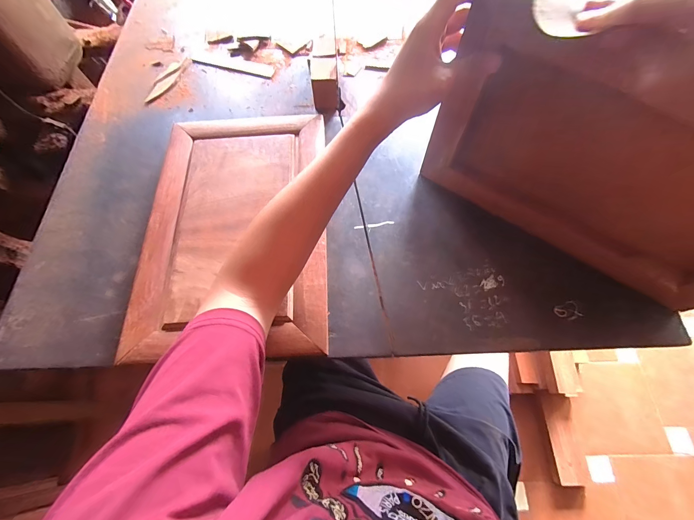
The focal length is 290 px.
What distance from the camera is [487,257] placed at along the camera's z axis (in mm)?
405

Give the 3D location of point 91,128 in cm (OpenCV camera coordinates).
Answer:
(-44.0, -22.8, 50.5)

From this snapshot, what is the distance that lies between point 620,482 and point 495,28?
4.751ft

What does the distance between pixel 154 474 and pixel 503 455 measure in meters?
0.516

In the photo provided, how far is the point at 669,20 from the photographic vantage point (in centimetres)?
16.3

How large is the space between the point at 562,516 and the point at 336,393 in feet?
3.288

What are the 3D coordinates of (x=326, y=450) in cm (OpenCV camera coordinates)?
(-2.2, 21.1, 32.4)

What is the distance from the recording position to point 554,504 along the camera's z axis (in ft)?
3.063

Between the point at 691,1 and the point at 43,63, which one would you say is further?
the point at 43,63

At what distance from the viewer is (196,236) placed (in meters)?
0.387

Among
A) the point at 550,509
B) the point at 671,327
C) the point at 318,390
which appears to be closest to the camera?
the point at 671,327

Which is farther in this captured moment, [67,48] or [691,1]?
[67,48]

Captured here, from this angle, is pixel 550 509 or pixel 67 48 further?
pixel 550 509

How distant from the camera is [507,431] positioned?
0.506m

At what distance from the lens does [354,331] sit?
0.368 m

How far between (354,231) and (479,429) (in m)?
0.388

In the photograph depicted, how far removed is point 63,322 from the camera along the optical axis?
1.262 feet

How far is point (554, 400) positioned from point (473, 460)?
804mm

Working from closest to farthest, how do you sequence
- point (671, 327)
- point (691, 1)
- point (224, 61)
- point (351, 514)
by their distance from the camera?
point (691, 1) < point (351, 514) < point (671, 327) < point (224, 61)

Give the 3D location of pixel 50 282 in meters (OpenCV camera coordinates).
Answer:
(-0.401, 0.031, 0.397)

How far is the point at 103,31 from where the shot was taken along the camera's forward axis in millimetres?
697

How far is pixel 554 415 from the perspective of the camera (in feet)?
3.290

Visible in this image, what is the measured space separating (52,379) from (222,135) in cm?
138.4
